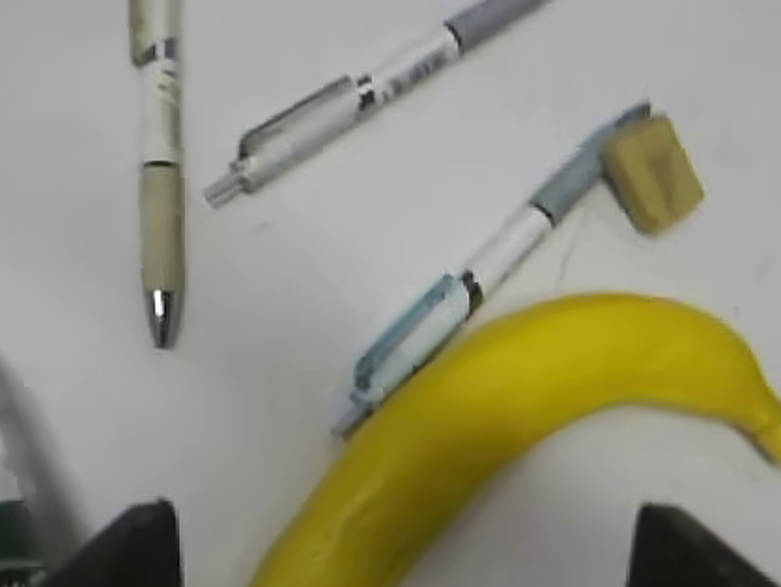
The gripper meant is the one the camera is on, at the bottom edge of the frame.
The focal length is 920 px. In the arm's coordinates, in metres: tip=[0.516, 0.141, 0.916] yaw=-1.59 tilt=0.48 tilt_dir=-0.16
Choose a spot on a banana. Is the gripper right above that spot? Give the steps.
Banana: at (477, 451)
Spot straight below the gripper: (360, 494)
Gap right in the picture ≈ 0.032 m
Gap up in the picture ≈ 0.012 m
Picture right, in the arm's axes = (cos(yaw), sin(yaw)) = (cos(-1.59), sin(-1.59)) = (-0.019, -1.000)
Picture up, in the arm's axes = (-sin(yaw), cos(yaw)) = (1.000, -0.019)
Move = gap right × picture right + gap up × picture up = 0.032 × (-0.019, -1.000) + 0.012 × (1.000, -0.019) = (0.011, -0.032) m
Goal = tip + move = (0.516, 0.141) + (0.011, -0.032) = (0.527, 0.109) m
Length of the move = √(0.011² + (-0.032)²) = 0.034 m
Lined up (within 0.02 m)? 0.034 ≥ 0.02, so no
